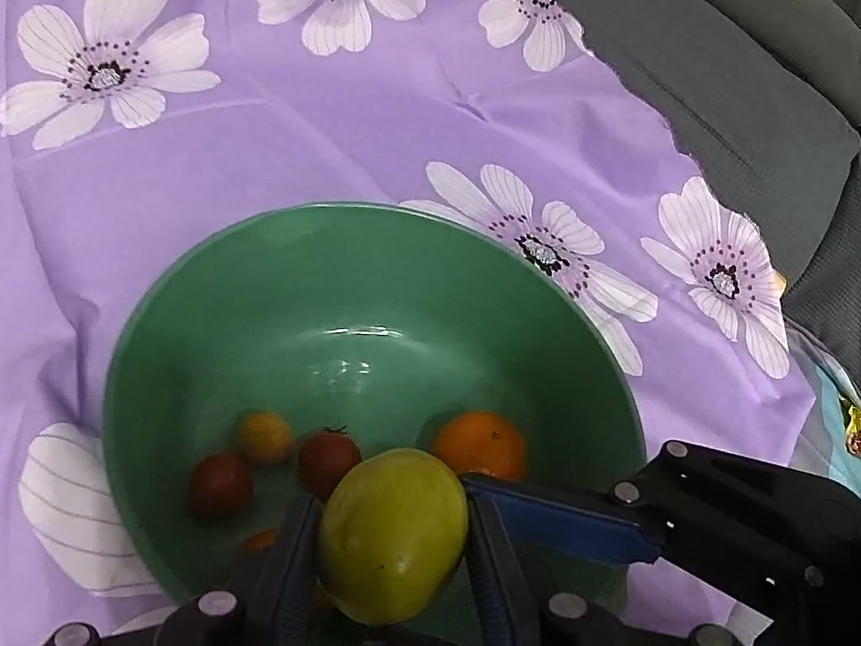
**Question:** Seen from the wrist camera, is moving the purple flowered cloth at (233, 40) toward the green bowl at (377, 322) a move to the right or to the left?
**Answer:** right

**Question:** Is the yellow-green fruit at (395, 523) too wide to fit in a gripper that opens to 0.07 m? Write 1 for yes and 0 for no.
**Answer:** 0

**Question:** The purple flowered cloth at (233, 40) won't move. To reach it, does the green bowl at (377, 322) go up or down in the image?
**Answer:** up

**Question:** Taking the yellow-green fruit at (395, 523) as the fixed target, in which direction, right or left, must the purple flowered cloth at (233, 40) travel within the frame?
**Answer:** right

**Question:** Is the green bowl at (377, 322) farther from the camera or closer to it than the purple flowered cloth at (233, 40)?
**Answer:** closer

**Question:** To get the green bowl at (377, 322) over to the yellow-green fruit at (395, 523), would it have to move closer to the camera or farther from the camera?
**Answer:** closer

